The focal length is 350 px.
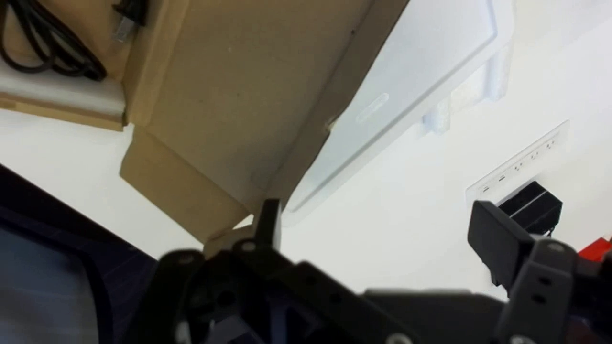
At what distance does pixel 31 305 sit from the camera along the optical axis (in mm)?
521

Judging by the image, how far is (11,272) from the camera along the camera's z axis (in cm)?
53.7

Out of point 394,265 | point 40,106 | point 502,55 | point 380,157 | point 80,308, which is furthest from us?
point 394,265

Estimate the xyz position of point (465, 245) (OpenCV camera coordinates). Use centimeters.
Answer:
(40.2, 18.3, 89.6)

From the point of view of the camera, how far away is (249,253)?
0.111 m

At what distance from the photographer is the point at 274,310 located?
0.316 feet

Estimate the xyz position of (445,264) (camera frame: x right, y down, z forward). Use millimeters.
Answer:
(356, 236, 911)

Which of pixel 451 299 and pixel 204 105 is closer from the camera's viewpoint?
pixel 451 299

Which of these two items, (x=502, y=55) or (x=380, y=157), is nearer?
(x=502, y=55)

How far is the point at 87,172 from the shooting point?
311 mm

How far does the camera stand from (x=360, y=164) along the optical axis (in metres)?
0.420

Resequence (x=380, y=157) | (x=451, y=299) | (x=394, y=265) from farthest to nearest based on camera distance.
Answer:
1. (x=394, y=265)
2. (x=380, y=157)
3. (x=451, y=299)

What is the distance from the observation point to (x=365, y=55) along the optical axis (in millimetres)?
180

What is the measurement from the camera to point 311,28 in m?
0.198

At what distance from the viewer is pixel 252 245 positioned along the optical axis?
115 mm

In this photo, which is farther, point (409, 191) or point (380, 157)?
point (409, 191)

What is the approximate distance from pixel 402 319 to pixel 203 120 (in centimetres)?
19.5

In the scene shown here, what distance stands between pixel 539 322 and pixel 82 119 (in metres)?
0.274

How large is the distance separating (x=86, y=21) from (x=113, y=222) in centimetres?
19.7

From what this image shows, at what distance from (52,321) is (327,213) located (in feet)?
1.454

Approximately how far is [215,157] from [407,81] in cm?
22.3

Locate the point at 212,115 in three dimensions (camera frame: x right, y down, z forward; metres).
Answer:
(-0.065, -0.039, 0.237)

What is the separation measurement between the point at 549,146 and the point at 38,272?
0.989 metres
